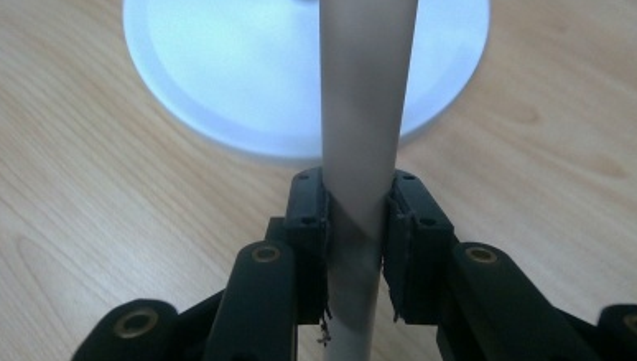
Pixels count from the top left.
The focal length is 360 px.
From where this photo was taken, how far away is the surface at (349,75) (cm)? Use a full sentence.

The z-distance from the camera to the surface at (349,75) is 6.9 centimetres.

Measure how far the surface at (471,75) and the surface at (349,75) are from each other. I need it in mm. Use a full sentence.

Taking depth into account, the surface at (471,75) and the surface at (349,75) are 149 millimetres apart.

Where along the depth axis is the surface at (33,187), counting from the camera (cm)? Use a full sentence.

The surface at (33,187) appears at a camera distance of 18.1 centimetres.

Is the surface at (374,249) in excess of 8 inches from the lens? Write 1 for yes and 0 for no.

0

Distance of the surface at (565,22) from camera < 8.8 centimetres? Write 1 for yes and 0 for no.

0

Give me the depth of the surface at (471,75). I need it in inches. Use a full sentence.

The estimated depth of the surface at (471,75) from the camera is 7.5 inches.

